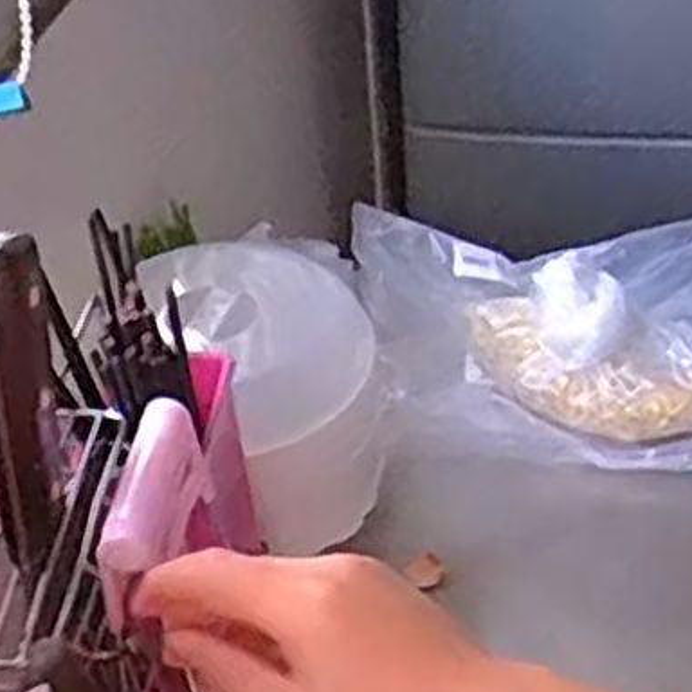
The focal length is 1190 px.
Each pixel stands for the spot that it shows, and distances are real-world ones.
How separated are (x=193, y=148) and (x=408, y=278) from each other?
1.976 ft

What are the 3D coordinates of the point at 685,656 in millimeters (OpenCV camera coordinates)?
(217, 198, 733)

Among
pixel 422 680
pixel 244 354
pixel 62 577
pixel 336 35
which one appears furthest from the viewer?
pixel 336 35

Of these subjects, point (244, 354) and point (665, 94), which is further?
point (665, 94)

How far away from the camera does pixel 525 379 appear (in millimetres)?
868

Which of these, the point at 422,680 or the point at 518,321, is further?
the point at 518,321

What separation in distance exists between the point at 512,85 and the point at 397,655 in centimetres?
144.0

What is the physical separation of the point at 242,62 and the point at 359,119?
151mm

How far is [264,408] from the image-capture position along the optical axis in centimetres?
80.7

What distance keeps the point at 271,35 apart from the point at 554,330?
714 mm

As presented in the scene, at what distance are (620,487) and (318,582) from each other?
1.555 ft

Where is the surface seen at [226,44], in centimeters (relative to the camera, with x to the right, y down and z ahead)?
(-13.8, -34.9, 144.1)

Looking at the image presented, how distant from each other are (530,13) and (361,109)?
0.348 m

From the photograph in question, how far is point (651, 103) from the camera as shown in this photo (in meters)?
1.635

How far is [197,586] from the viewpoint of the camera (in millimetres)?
404

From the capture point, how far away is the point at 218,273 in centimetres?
82.1

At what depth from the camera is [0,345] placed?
42.8 cm

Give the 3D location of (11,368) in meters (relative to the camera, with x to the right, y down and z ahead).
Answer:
(-0.119, 0.009, 0.432)

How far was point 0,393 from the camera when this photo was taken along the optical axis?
0.432 meters

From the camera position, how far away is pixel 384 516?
82.6 centimetres

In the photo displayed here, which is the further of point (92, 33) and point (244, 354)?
point (92, 33)

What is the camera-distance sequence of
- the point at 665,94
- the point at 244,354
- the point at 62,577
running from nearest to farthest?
the point at 62,577, the point at 244,354, the point at 665,94

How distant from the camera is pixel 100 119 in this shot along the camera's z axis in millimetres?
1479
